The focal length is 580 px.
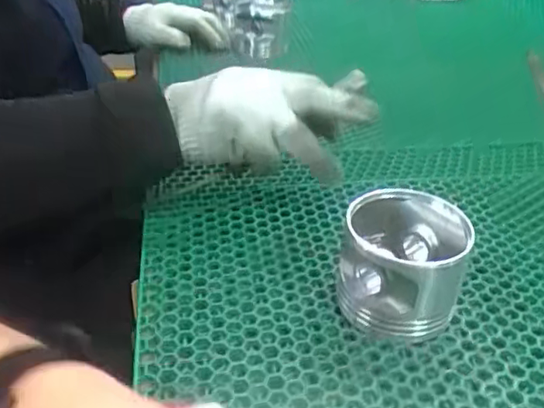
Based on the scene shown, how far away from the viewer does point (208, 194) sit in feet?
1.622

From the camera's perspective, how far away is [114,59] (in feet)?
2.957

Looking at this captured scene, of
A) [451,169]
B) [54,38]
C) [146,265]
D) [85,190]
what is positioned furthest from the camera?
[54,38]

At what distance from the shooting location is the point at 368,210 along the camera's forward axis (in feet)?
1.296

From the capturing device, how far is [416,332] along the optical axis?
35.9 cm

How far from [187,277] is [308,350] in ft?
0.345

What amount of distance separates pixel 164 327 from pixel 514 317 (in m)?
0.232

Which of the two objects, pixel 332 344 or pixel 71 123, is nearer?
pixel 332 344

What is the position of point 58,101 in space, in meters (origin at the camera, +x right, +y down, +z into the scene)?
(-0.162, -0.078, 0.442)

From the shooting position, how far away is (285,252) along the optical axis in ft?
1.432

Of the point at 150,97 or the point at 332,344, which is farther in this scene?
the point at 150,97

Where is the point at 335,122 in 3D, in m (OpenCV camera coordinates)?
(0.047, -0.061, 0.430)

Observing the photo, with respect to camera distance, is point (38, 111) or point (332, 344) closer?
point (332, 344)

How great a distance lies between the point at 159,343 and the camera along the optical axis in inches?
14.24

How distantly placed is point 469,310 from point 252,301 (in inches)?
5.77

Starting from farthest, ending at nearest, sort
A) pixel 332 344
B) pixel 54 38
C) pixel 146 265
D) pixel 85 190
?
1. pixel 54 38
2. pixel 85 190
3. pixel 146 265
4. pixel 332 344

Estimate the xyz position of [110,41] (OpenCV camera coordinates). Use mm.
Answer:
(-241, -242, 868)

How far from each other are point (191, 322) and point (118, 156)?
0.532 feet

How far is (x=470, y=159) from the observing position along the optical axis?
0.559 meters

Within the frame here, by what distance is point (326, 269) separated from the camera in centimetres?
41.8

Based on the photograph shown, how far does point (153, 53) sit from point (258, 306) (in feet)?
1.777

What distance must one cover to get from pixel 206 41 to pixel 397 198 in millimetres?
477

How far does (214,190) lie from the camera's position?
0.499 metres
